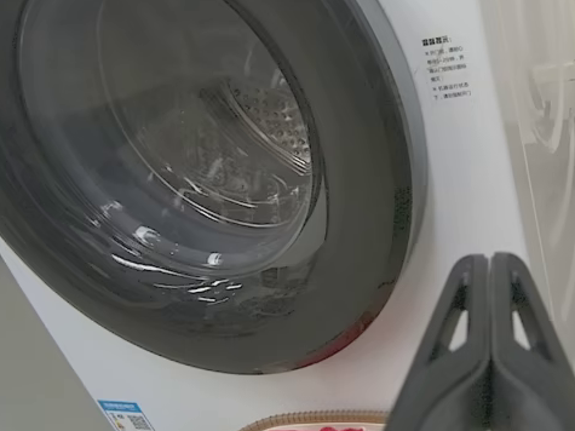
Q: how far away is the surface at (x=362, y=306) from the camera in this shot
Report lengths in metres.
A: About 0.498 m
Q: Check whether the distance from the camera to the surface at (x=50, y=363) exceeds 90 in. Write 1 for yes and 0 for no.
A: 0
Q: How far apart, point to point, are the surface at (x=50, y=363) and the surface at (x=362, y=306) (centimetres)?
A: About 93.9 cm
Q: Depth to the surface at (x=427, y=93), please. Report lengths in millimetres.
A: About 427 mm
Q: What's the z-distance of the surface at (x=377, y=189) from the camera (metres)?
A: About 0.440 m
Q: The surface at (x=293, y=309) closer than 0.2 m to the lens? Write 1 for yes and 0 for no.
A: 0
